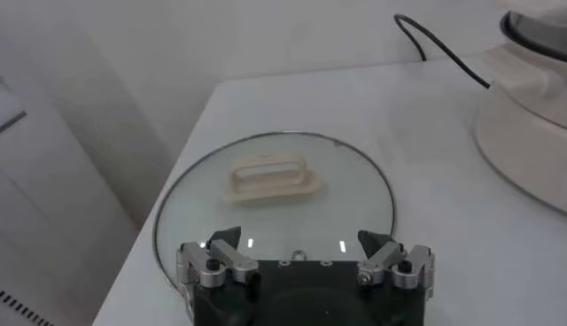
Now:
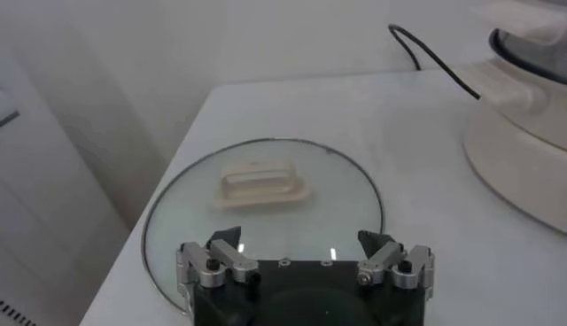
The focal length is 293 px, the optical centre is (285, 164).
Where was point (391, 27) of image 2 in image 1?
[396, 16]
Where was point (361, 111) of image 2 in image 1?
[368, 103]
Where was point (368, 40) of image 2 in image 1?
[373, 31]
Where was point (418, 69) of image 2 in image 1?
[424, 59]
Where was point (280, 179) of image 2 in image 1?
[290, 171]
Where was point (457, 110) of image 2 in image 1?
[466, 99]
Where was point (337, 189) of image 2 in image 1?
[347, 181]
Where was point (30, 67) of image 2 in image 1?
[35, 67]
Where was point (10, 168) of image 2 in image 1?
[19, 168]
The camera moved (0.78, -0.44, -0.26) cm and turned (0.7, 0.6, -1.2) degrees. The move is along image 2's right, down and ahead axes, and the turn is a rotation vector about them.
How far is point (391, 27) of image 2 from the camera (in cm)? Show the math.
Match in image 1: (396, 16)
Lens distortion: small
Without the rotation = (396, 16) rotated by (-0.7, -0.6, 1.2) degrees = (395, 23)
Disparity in x = 395 − 391 = 4 px, too small to triangulate
Depth ≈ 51.8 cm
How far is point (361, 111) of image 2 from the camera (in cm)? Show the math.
Match in image 1: (368, 103)
Lens distortion: small
Without the rotation = (368, 103) rotated by (-0.7, -0.6, 1.2) degrees = (366, 109)
Disparity in x = 366 − 361 = 5 px, too small to triangulate
Depth ≈ 51.7 cm
